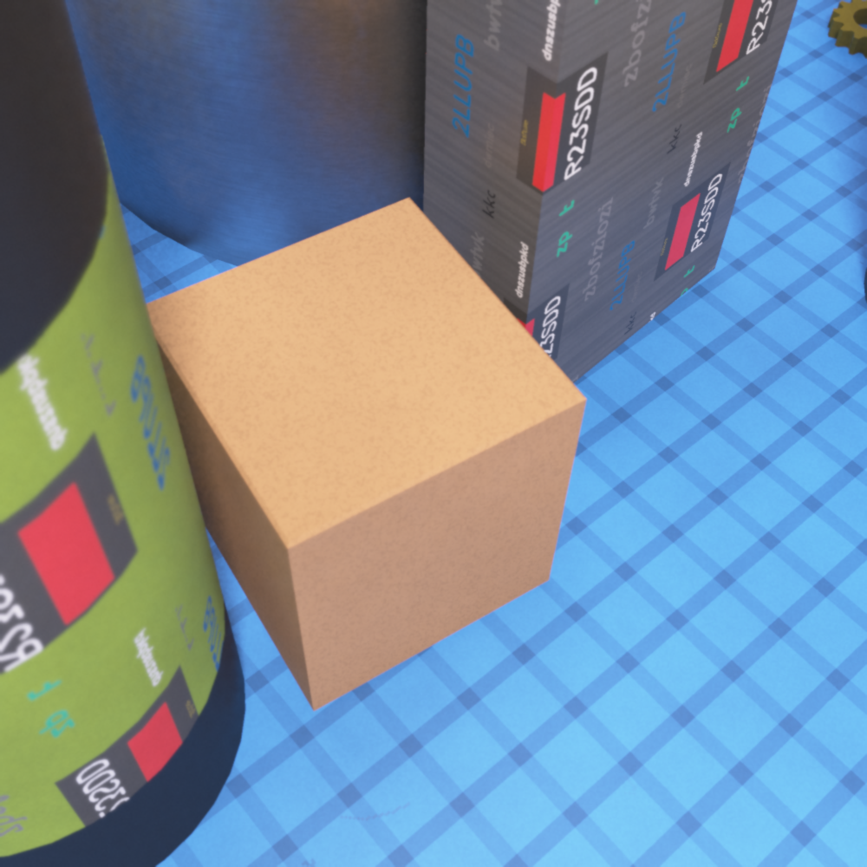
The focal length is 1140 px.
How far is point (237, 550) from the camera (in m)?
0.263
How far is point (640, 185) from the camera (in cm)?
27.9
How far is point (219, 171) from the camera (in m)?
0.321
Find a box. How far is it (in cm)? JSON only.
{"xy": [368, 442], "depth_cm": 22.0}
